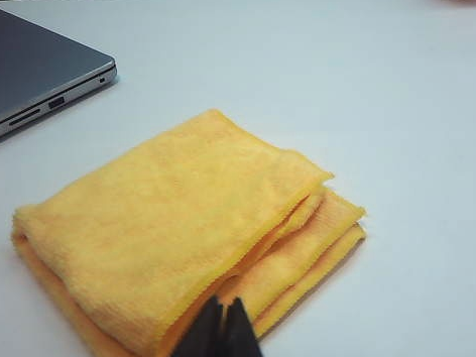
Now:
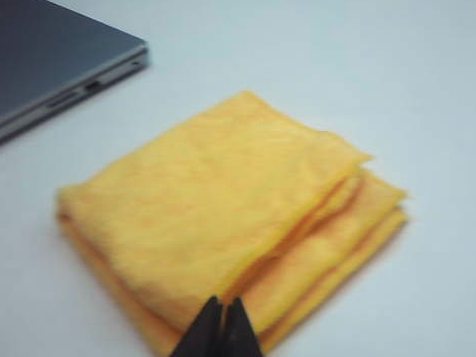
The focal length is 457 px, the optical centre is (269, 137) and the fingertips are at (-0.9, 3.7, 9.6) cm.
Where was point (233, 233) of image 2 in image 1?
[193, 253]
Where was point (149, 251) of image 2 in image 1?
[108, 273]
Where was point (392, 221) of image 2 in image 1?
[351, 238]
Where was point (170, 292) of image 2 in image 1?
[127, 315]
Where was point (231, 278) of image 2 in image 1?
[189, 299]
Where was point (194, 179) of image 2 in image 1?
[156, 198]
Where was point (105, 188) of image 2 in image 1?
[65, 207]
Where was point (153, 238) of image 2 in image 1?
[112, 259]
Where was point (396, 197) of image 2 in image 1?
[355, 214]
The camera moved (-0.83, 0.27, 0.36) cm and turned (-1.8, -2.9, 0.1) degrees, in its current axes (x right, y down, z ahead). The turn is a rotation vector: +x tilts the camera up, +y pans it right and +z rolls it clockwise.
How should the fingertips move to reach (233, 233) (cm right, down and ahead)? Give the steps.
In image 1: (193, 253)
Lens distortion: small
Corrected for the turn = (193, 253) rotated by (1.8, 2.9, -0.1) degrees = (217, 237)
Shift in x = 217 - 233 = -16 px
Pixels from centre = 217 - 269 = -52 px
Depth = (focal length * move right - pixels from centre * move ahead) / shift = (457 * (-0.83) - (-52) * 0.36) / (-16) = (-379.31 - (-18.72)) / (-16) = -360.59 / (-16) = 22.5 cm
Right of the camera = (x - centre x) * depth / focal length = (233 - 269) * 22.5 / 457 = -1.8 cm
Down from the camera = (y - centre y) * depth / focal length = (233 - 137) * 22.5 / 457 = 4.7 cm
Offset = (right, down, depth) - fingertips = (-1.8, 4.7, 22.5) - (-0.9, 3.7, 9.6) = (-0.9, 1.0, 12.9) cm
Is that point where the fingertips would close? no
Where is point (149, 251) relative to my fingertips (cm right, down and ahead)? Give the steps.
In image 1: (108, 273)
Lens distortion: small
Corrected for the turn = (108, 273) rotated by (1.8, 2.9, -0.1) degrees = (135, 256)
Shift in x = 135 - 149 = -14 px
Pixels from centre = 135 - 269 = -134 px
Depth = (focal length * move right - pixels from centre * move ahead) / shift = (457 * (-0.83) - (-134) * 0.36) / (-14) = (-379.31 - (-48.24)) / (-14) = -331.07 / (-14) = 23.6 cm
Right of the camera = (x - centre x) * depth / focal length = (149 - 269) * 23.6 / 457 = -6.2 cm
Down from the camera = (y - centre y) * depth / focal length = (251 - 137) * 23.6 / 457 = 5.9 cm
Offset = (right, down, depth) - fingertips = (-6.2, 5.9, 23.6) - (-0.9, 3.7, 9.6) = (-5.3, 2.2, 14.0) cm
Is that point where the fingertips would close? no
